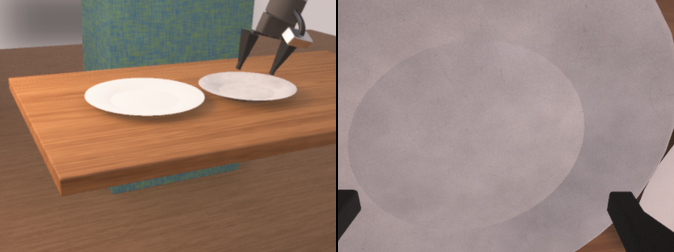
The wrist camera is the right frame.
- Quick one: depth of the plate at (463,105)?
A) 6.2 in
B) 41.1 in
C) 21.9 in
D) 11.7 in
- A)
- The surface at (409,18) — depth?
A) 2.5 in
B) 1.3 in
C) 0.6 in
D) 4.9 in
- D)
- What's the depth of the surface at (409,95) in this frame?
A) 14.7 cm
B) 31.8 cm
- A)
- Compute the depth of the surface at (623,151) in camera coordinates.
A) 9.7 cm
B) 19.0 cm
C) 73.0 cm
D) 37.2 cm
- B)
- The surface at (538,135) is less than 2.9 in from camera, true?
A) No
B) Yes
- A)
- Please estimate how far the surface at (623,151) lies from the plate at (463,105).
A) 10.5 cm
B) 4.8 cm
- A)
